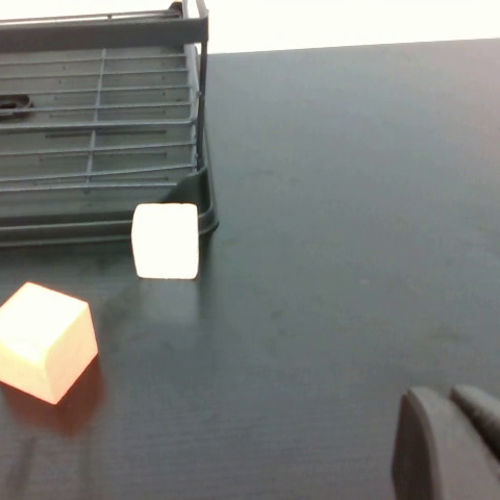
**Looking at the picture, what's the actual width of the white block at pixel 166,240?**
The white block at pixel 166,240: about 3.9 centimeters.

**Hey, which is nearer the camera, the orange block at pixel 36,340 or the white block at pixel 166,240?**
The orange block is in front.

